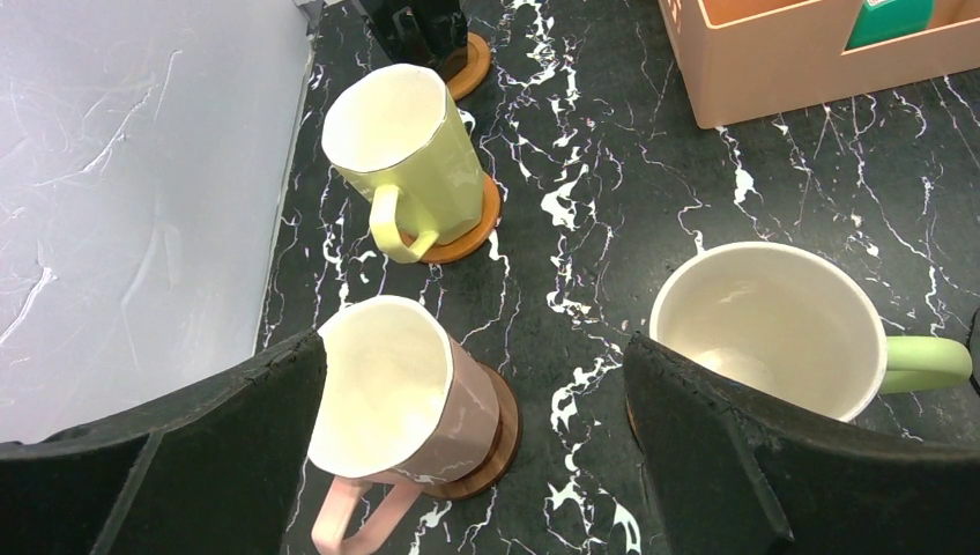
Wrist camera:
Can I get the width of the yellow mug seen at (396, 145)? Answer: 7.6 cm
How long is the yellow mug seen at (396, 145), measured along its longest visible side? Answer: Looks like 12.3 cm.
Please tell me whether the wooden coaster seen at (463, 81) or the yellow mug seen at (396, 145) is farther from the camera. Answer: It's the wooden coaster.
